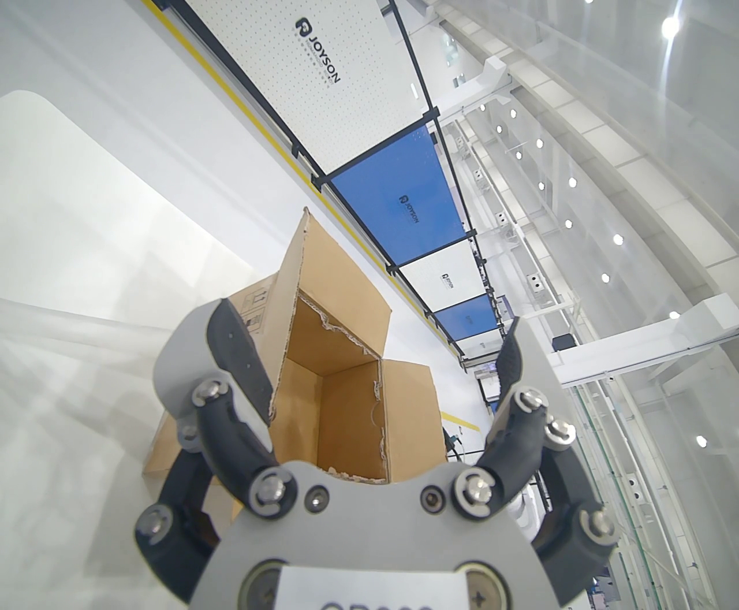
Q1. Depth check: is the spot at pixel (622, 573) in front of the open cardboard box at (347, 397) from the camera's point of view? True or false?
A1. False

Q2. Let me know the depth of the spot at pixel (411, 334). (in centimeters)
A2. About 332.6 centimeters

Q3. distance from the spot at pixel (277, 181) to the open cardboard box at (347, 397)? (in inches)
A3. About 68.6 inches

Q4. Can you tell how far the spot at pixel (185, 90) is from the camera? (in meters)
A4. About 1.362 meters

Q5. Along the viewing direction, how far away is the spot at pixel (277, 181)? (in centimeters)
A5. About 184.3 centimeters

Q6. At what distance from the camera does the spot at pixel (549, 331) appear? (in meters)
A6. About 5.754 meters

